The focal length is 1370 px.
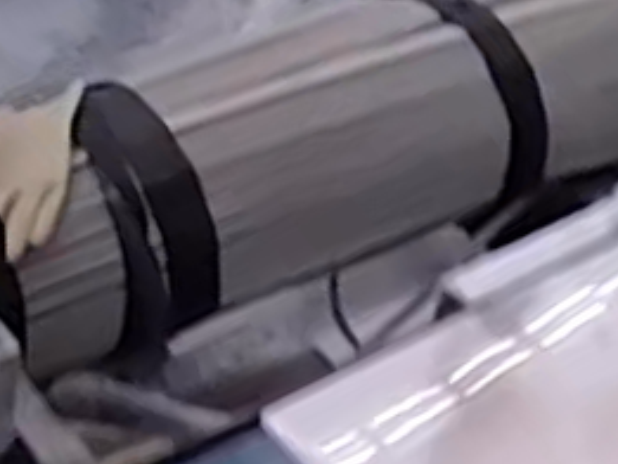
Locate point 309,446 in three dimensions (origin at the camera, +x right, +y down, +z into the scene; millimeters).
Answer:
(0, 133, 849)

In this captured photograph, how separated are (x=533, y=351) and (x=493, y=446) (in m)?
0.109

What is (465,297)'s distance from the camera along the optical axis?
3.319 ft

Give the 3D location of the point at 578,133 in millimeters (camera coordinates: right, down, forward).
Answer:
(262, -96, 1344)

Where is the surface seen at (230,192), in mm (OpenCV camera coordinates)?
(-65, -33, 1136)

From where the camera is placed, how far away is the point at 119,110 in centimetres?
111.2

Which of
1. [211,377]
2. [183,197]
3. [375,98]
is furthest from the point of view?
[211,377]

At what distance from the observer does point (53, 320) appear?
3.532 ft

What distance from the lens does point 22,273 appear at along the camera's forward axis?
3.393 ft

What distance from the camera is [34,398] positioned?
2.958ft

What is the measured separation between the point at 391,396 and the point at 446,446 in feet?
0.162

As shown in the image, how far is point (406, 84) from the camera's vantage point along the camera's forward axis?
3.997ft

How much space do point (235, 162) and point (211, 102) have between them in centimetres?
5.5

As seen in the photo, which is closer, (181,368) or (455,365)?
(455,365)

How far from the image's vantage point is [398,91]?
1.211 meters

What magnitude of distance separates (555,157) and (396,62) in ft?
0.665

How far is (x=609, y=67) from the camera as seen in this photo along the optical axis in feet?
4.395

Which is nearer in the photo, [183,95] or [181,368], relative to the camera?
[183,95]

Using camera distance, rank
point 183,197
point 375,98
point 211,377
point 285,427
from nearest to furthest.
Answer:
point 285,427
point 183,197
point 375,98
point 211,377

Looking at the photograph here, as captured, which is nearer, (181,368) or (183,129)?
(183,129)

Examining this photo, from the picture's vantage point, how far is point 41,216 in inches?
40.45

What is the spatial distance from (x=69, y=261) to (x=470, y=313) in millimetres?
310

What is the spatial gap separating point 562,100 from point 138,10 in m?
0.995
